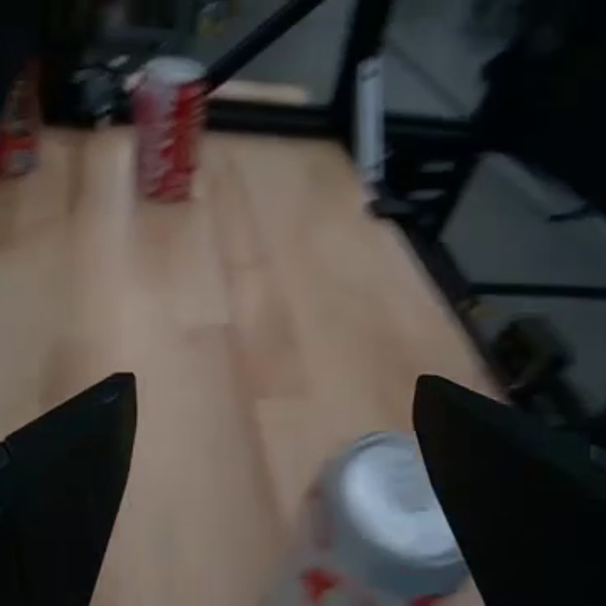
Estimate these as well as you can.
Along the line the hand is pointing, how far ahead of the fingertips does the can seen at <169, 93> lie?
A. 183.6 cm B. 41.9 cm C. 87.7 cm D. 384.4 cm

B. 41.9 cm

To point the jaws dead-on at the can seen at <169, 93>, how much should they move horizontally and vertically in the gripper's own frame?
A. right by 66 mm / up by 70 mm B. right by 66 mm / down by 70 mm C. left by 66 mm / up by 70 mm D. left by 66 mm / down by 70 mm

C. left by 66 mm / up by 70 mm

